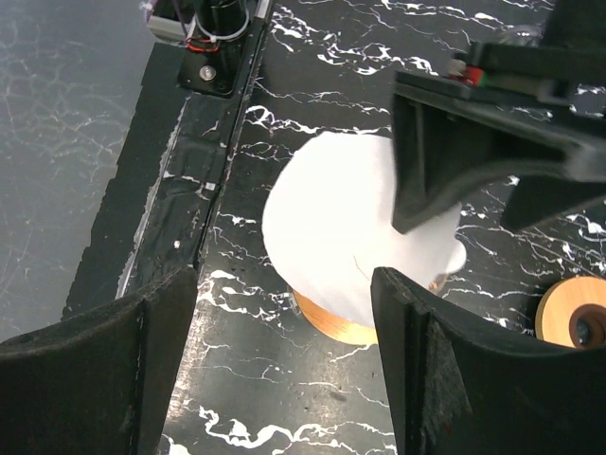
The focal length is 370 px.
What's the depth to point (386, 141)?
Point (386, 141) is at a depth of 20 centimetres.
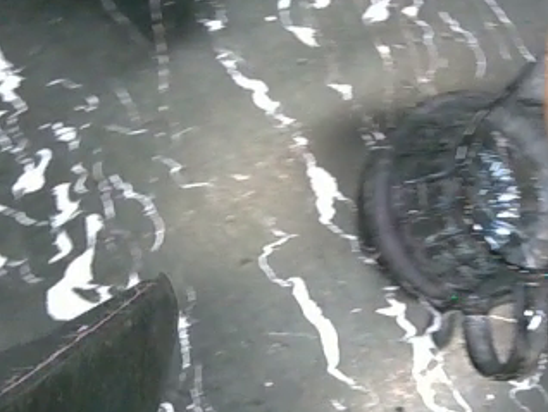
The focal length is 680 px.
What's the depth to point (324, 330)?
Point (324, 330) is at a depth of 34 centimetres.
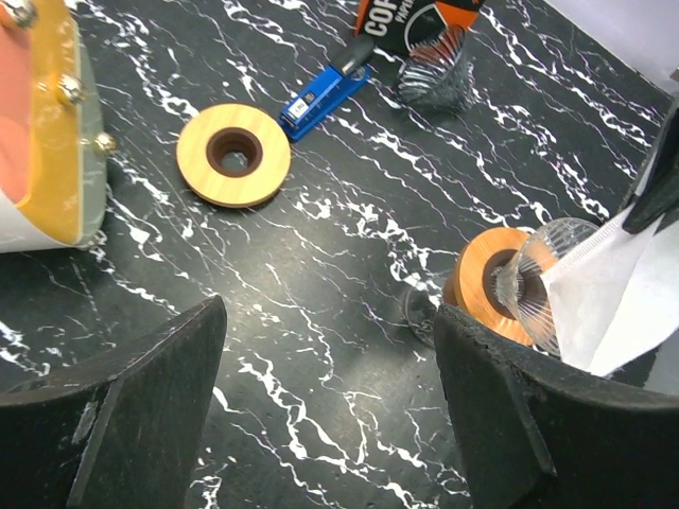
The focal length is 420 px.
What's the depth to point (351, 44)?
Point (351, 44) is at a depth of 48 centimetres.
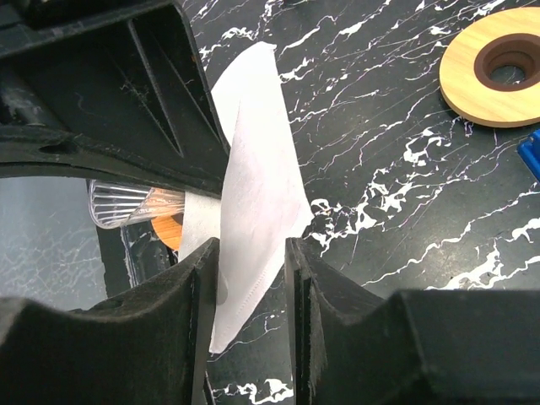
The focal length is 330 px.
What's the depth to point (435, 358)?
Point (435, 358) is at a depth of 3 centimetres.
